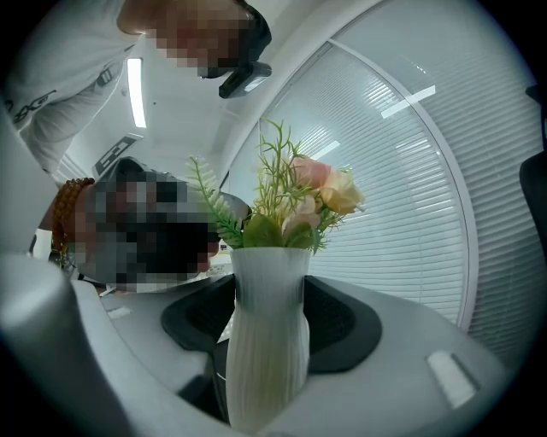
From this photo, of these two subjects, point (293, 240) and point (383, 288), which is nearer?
point (293, 240)

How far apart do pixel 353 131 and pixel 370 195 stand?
0.325 meters

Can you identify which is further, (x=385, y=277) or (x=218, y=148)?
(x=218, y=148)

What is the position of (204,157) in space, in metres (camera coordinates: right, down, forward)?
(-1.855, -1.589, 3.087)

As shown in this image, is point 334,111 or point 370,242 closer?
point 370,242

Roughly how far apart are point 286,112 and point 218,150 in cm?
295.7

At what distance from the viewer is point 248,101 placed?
1861 millimetres

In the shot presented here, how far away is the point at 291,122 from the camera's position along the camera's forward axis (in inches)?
35.32

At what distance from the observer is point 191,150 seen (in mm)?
2896

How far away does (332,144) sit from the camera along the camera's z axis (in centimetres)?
59.5

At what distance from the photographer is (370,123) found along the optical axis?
0.417 meters

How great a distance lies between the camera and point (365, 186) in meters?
0.462

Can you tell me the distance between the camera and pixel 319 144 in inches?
26.33

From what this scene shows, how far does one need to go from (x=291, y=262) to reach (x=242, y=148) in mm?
1992

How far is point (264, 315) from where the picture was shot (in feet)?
0.257

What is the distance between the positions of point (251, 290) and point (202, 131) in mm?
3592

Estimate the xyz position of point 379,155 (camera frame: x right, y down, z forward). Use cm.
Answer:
(42.9, -24.4, 40.6)
